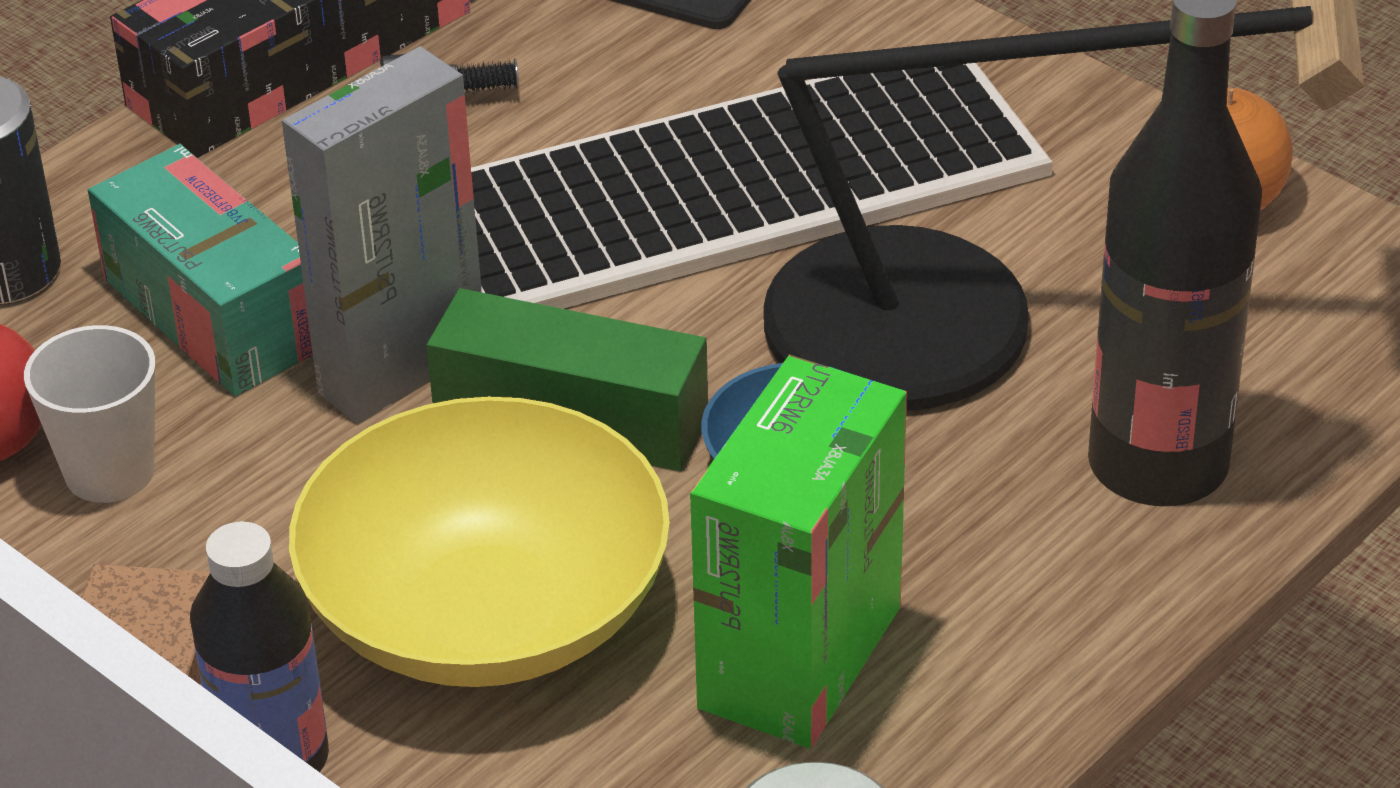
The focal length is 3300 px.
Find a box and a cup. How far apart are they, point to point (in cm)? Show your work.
Box: at (798, 549), depth ≈ 154.0 cm
Cup: at (97, 409), depth ≈ 171.4 cm
Difference in the image plane ≈ 36.4 cm
Depth difference = 171.4 − 154.0 = 17.4 cm
Distance = √(difference in the image plane² + depth difference²) = √(36.4² + 17.4²) = 40.3 cm
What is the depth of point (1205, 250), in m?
1.63
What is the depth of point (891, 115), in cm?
197.9
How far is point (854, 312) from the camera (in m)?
1.84
